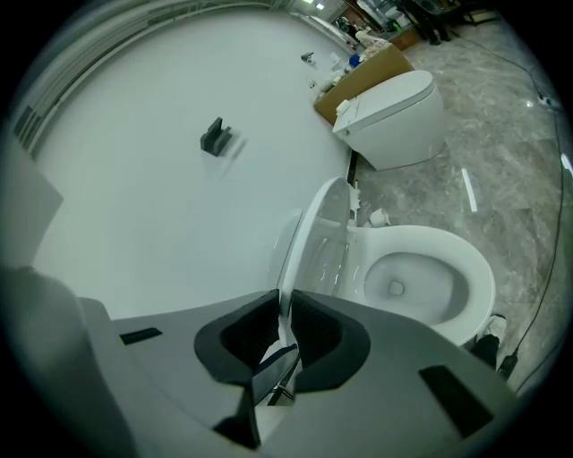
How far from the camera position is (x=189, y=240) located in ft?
1.815

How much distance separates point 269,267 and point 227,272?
0.325 meters

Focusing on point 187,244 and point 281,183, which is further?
point 281,183

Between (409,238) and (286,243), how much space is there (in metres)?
0.386

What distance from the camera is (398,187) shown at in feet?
2.419

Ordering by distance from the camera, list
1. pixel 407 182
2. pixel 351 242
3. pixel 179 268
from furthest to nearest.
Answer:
pixel 407 182, pixel 179 268, pixel 351 242

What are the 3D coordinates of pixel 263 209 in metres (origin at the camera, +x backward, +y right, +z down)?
(-0.735, -0.122, -0.093)

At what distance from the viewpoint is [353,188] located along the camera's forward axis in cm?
106.0

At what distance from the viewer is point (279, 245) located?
1.502 feet

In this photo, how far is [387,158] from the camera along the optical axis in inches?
29.56

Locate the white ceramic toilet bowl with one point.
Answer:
(465, 267)

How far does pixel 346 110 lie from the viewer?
713mm

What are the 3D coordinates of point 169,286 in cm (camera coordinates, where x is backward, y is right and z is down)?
(-49.5, -55.5, 28.8)

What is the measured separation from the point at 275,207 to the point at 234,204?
23.2 centimetres

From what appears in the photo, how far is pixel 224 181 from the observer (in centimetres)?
63.3

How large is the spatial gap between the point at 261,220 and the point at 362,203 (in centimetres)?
78.1

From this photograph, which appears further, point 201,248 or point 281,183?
point 281,183

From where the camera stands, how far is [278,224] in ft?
1.686
